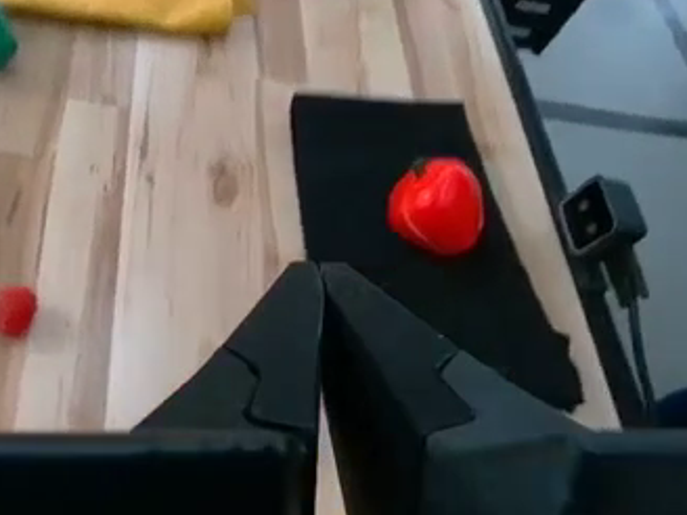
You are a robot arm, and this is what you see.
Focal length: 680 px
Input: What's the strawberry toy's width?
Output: 6.2 centimeters
